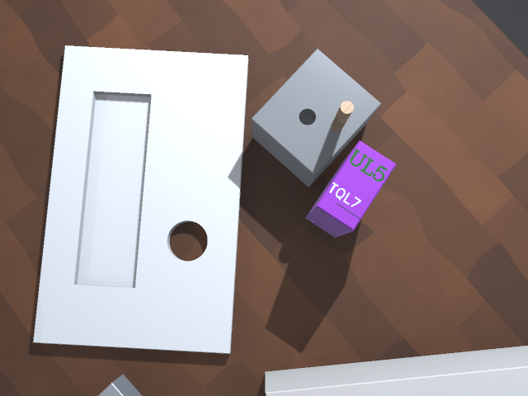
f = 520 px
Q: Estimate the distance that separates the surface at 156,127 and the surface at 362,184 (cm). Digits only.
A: 15.3
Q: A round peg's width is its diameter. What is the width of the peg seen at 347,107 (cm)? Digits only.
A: 0.7
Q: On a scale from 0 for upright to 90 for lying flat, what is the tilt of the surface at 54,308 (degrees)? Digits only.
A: 90
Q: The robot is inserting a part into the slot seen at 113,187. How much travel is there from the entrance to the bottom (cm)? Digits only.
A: 0.6
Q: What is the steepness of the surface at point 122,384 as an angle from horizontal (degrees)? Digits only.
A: 90
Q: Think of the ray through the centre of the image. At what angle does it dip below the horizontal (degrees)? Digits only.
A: 83
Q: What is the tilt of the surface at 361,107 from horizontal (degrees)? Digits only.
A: 0
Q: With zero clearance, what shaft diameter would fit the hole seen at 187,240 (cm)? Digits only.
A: 2.7
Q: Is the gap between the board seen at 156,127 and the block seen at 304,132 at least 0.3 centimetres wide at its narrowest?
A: yep
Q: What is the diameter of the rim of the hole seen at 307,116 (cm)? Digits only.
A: 1.1
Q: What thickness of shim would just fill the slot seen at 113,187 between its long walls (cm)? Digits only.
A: 4.1
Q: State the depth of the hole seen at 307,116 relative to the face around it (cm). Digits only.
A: 1.2
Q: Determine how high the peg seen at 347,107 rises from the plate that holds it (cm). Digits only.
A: 4.0
